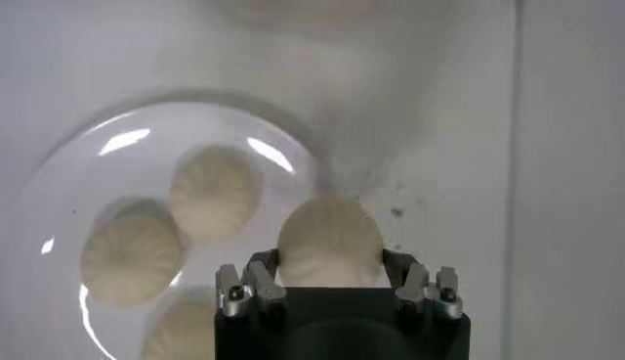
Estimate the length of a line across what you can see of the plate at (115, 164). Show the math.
Real span ≈ 20.7 cm
Edges: (65, 144), (188, 294)
Span in the image = √((188 − 65)² + (294 − 144)²) = 194 px
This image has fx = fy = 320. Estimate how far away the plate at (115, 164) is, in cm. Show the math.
Distance from the camera = focal length × real span ÷ span in the image = 320 × 20.7 ÷ 194 = 34.1 cm
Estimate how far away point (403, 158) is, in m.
0.434
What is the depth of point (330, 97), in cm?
41.0
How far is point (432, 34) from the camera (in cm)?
42.1
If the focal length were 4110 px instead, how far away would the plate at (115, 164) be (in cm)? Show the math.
Distance from the camera = focal length × real span ÷ span in the image = 4110 × 20.7 ÷ 194 = 438.5 cm
